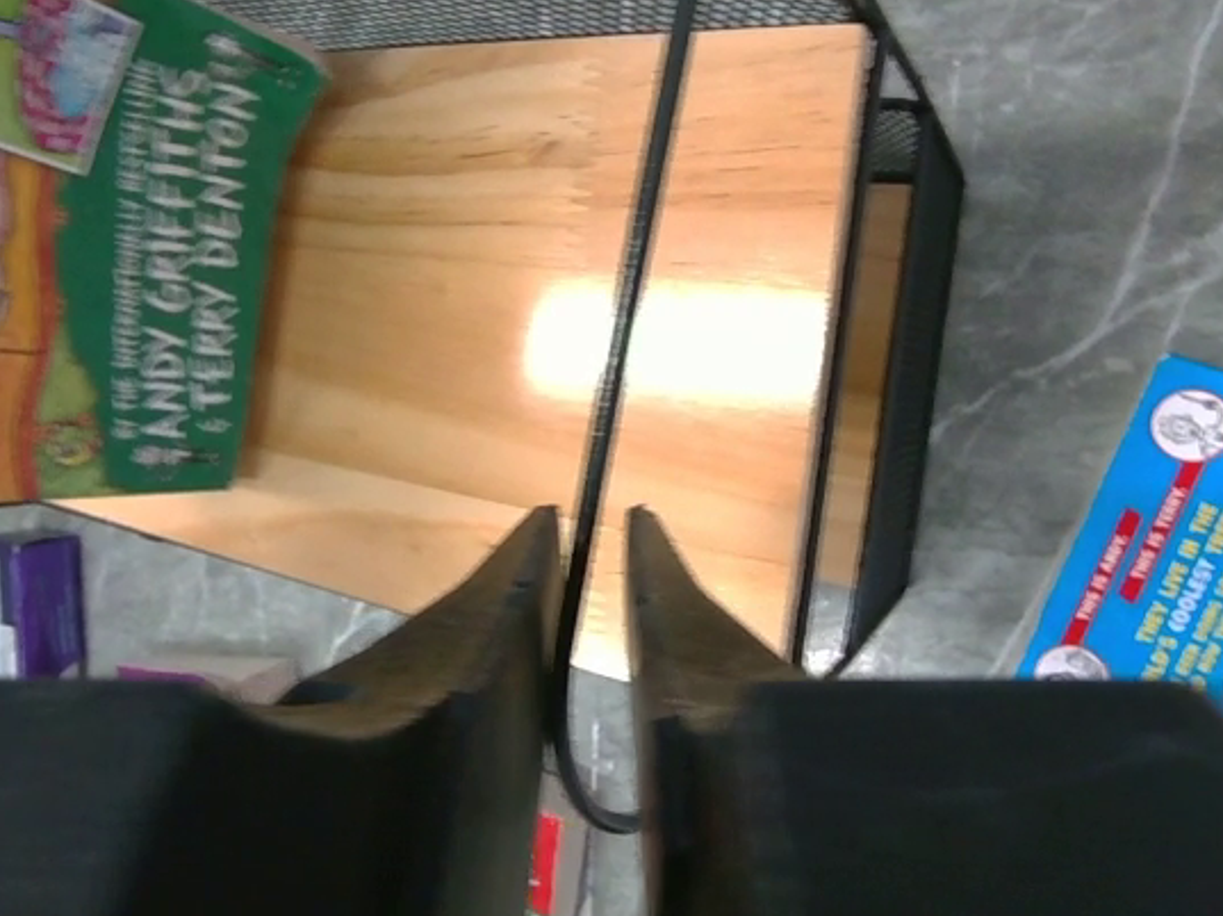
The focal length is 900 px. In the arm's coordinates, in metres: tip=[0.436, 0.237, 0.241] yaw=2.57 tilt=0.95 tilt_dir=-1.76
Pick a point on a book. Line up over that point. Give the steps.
Book: at (87, 131)
Spot straight below the gripper: (721, 498)
Offset right in the image: about -0.130 m
Offset up in the image: about 0.084 m
Image right, in the arm's axes = (cos(yaw), sin(yaw)) = (cos(2.57), sin(2.57)) = (-0.841, 0.541)
Image up, in the arm's axes = (-sin(yaw), cos(yaw)) = (-0.541, -0.841)
Move = offset right * image right + offset up * image up = -0.130 * (-0.841, 0.541) + 0.084 * (-0.541, -0.841) = (0.064, -0.141) m
Goal = tip + move = (0.436, 0.237) + (0.064, -0.141) = (0.500, 0.096) m
Distance to move = sqrt(0.064^2 + (-0.141)^2) = 0.155 m
Lined up before the move (within 0.02 m)? 0.155 >= 0.02, so no
